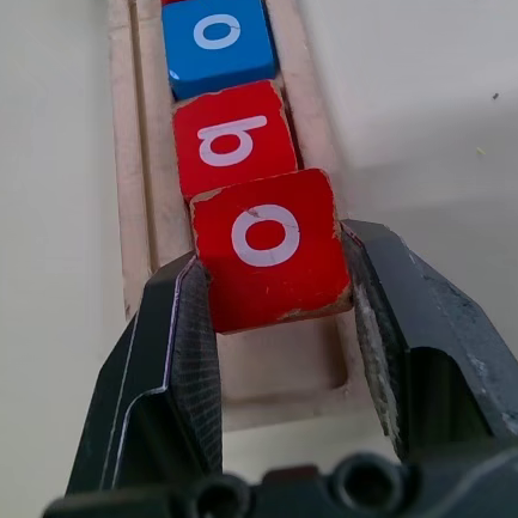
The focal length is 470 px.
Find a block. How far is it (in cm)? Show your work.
Position in the image: (267, 233)
Edges: (256, 181), (284, 321)
Span in the image = √((284 − 256)² + (321 − 181)²) = 143 px
Physical span ≈ 2.9 cm
Depth = focal length × physical span / span in the image = 470 × 2.9 / 143 = 9.5 cm
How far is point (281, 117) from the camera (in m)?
0.12
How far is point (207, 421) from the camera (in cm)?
7.4
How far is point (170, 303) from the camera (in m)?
0.08
